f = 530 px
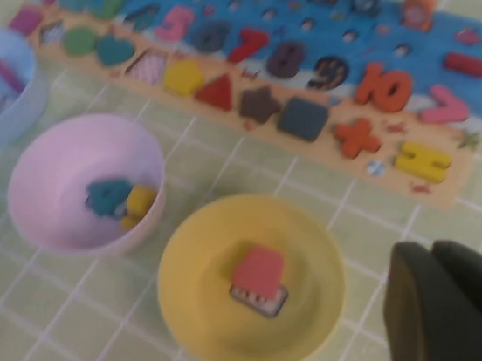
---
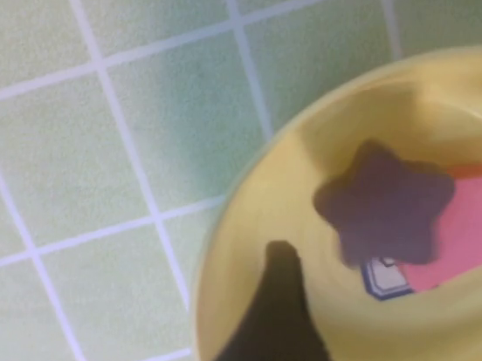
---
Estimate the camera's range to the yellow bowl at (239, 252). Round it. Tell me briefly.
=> Depth: 0.16 metres.
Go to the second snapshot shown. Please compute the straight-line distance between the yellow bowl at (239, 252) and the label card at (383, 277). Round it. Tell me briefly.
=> 0.05 metres
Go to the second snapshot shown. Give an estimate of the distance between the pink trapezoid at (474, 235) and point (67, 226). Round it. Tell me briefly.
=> 0.12 metres
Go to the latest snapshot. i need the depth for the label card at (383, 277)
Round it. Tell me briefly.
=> 0.17 metres from the camera.
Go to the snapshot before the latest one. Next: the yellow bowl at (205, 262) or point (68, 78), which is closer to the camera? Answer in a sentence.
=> The yellow bowl at (205, 262) is in front.
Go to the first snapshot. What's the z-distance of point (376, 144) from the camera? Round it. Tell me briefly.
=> Somewhere near 0.40 metres.
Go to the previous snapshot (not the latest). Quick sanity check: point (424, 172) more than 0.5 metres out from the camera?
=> nope
